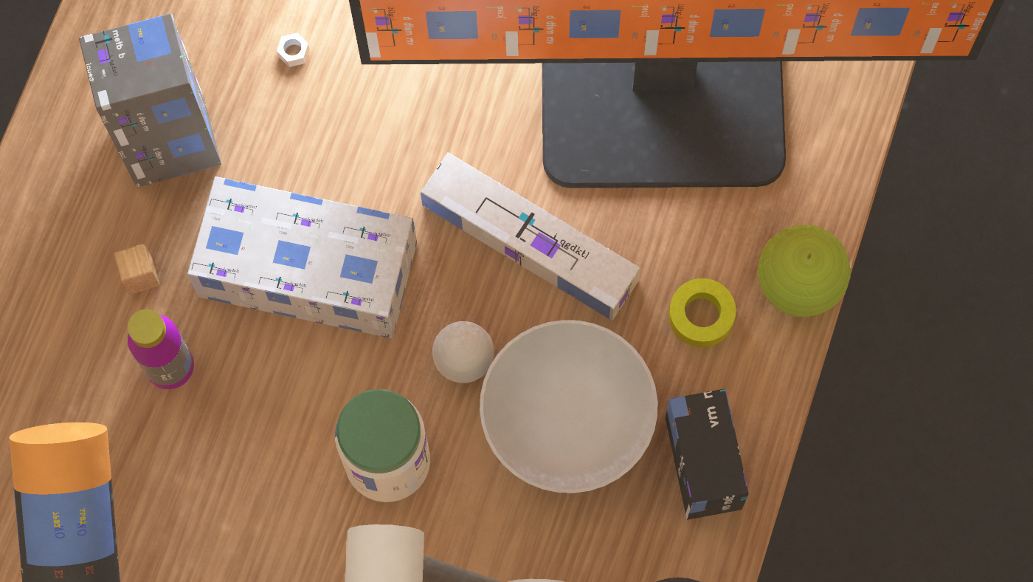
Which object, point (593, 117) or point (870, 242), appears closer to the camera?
point (593, 117)

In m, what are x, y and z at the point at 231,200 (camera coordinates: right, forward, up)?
(-0.249, 1.942, 0.079)

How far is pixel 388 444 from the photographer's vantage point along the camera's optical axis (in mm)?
1823

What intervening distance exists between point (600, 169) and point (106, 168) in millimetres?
450

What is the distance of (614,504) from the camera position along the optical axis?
6.329 feet

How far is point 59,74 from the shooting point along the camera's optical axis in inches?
80.81

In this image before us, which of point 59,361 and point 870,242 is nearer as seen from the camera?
point 59,361

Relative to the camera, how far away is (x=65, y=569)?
173.4 cm

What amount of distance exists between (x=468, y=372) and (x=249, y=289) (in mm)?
203

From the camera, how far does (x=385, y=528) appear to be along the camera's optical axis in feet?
5.00

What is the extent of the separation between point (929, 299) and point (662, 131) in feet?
3.08

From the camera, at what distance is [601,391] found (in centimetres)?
195.4

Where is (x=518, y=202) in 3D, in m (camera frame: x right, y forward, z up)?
(0.002, 1.971, 0.079)

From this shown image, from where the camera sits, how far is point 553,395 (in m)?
1.95

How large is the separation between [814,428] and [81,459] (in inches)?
50.99

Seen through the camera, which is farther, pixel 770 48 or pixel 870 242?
pixel 870 242

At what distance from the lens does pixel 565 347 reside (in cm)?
195.0
